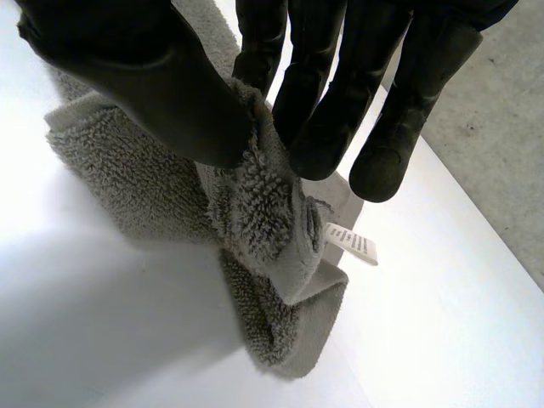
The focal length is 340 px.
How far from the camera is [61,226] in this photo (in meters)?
0.17

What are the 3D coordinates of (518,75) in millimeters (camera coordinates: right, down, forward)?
(424, -214, 562)

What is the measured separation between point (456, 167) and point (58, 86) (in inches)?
26.17

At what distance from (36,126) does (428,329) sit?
0.34m

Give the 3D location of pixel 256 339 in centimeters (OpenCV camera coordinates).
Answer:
(-0.7, 7.8, 18.9)

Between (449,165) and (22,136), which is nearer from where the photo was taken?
(22,136)

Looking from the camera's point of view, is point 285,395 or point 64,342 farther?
point 285,395

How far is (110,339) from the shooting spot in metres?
0.15

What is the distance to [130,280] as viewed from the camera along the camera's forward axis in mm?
169

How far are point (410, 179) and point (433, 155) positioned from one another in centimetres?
20.1

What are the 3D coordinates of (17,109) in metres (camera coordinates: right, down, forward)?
(-0.141, -0.052, 0.186)

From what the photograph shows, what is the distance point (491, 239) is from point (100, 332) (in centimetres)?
62.2

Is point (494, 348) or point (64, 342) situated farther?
point (494, 348)

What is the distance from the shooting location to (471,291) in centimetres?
39.4

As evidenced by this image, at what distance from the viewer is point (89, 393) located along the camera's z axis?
136mm

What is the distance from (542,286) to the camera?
0.59 metres

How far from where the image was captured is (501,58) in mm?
573

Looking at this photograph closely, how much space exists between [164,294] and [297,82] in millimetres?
124

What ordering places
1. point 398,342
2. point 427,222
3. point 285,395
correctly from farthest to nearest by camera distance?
point 427,222
point 398,342
point 285,395

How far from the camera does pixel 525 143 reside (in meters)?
0.57

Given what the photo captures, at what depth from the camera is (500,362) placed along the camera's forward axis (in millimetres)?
345

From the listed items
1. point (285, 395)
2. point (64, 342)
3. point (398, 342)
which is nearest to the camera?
point (64, 342)

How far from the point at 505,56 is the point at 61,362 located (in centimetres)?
72.7
